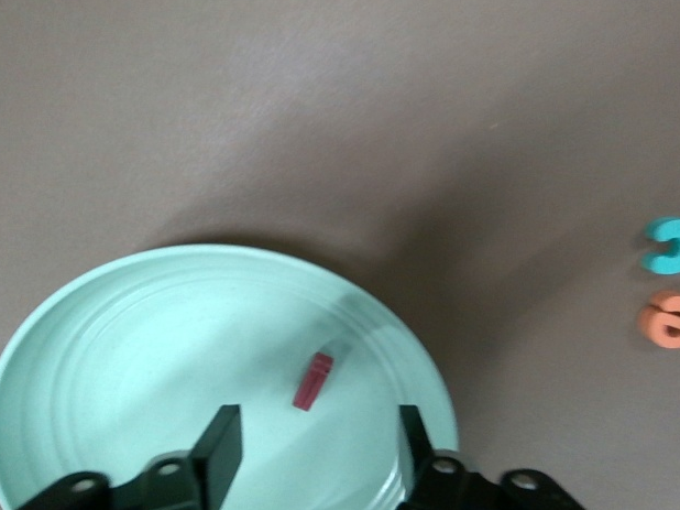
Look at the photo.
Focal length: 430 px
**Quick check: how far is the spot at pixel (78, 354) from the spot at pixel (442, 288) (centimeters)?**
16.1 centimeters

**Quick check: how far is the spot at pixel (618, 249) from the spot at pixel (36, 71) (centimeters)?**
24.9 centimeters

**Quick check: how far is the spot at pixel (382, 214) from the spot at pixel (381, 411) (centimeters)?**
8.9 centimeters

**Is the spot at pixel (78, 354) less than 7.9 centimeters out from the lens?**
no

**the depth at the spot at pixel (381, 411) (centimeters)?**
19.3 centimeters

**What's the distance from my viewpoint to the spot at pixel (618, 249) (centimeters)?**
18.5 centimeters

